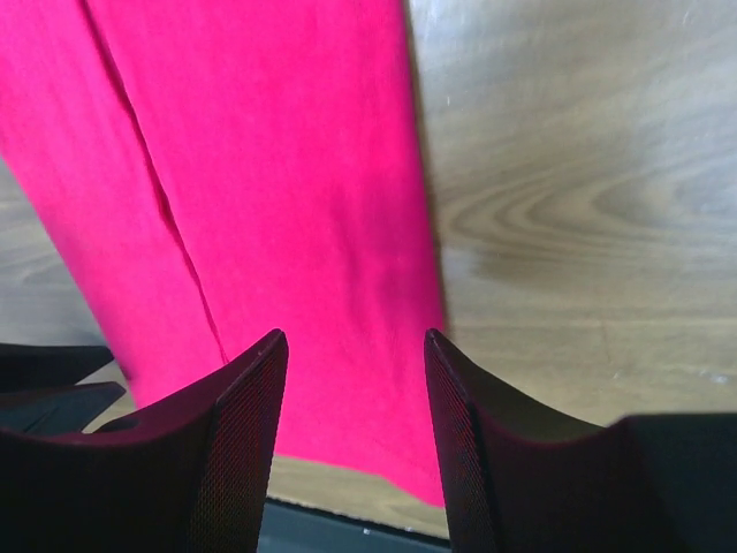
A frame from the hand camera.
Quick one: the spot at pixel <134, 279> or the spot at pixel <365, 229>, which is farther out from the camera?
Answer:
spot at pixel <134, 279>
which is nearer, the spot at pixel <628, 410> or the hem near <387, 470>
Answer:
spot at pixel <628, 410>
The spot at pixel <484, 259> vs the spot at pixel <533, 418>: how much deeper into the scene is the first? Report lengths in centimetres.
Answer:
8.8
